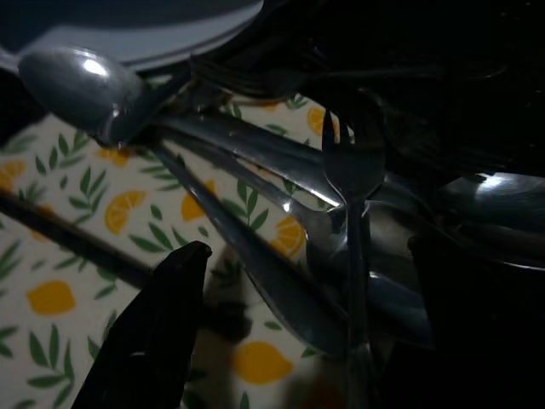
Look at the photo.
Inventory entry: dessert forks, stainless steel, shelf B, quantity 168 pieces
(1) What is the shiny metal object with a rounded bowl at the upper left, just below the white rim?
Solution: A metal spoon
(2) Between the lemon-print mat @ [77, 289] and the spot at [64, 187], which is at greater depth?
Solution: The spot at [64, 187]
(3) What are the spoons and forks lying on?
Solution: They are lying on a pale surface printed with yellow-orange fruit and green leaves.
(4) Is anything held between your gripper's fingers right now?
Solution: No, nothing appears to be gripped between my dark fingers.
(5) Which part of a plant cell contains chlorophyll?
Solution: The chloroplast
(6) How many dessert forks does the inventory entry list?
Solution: 168 pieces
